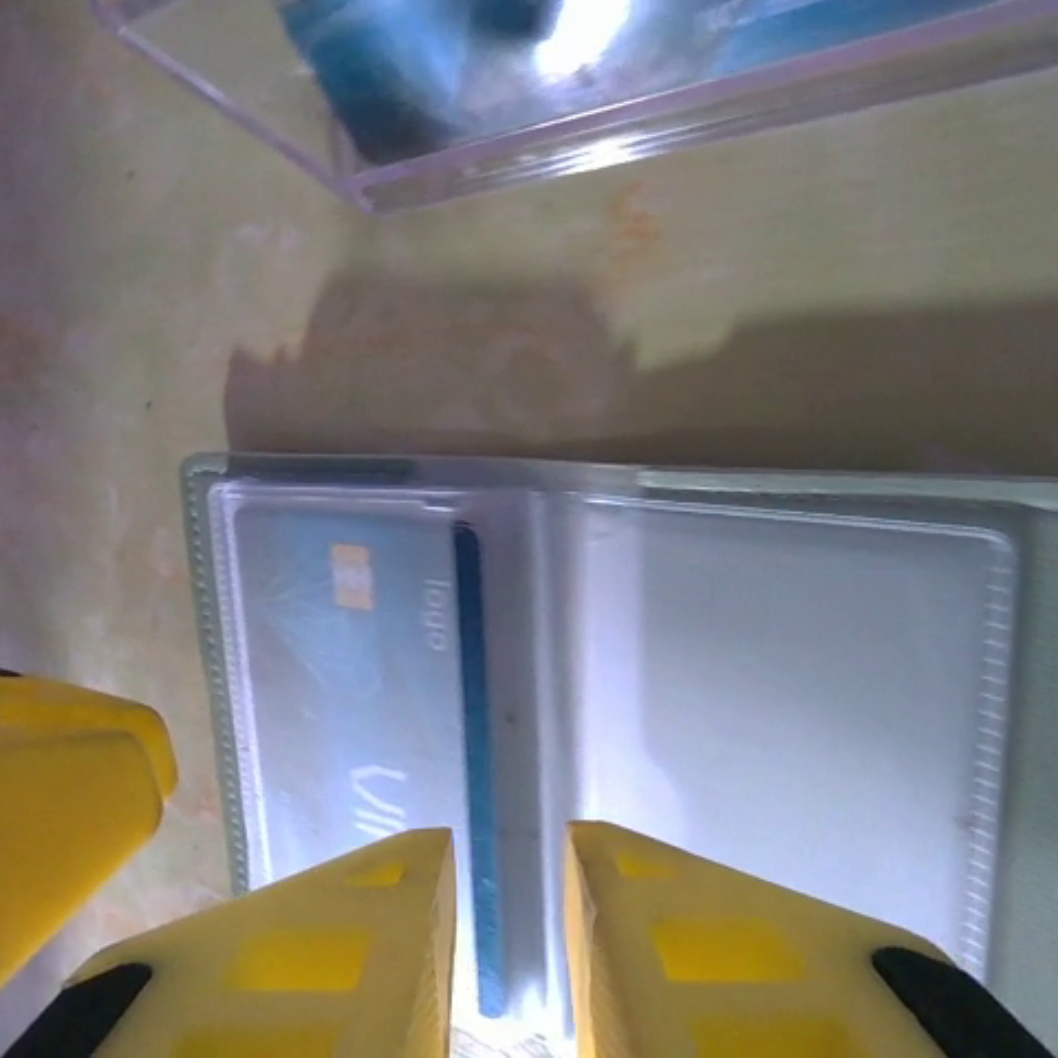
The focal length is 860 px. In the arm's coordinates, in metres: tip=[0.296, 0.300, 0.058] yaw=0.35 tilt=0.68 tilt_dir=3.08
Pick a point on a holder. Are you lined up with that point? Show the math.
Holder: at (796, 730)
Spot straight below the gripper: (657, 749)
Error right in the image ≈ 0.019 m
Error up in the image ≈ 0.007 m
Image right, in the arm's axes = (cos(yaw), sin(yaw)) = (cos(0.35), sin(0.35)) = (0.939, 0.343)
Image up, in the arm's axes = (-sin(yaw), cos(yaw)) = (-0.343, 0.939)
Move = error right × image right + error up × image up = 0.019 × (0.939, 0.343) + 0.007 × (-0.343, 0.939) = (0.015, 0.013) m
Target = tip + move = (0.296, 0.300) + (0.015, 0.013) = (0.311, 0.313) m
Length of the move = √(0.015² + 0.013²) = 0.01985 m
Lined up (within 0.02 m)? 0.01985 < 0.02, so yes
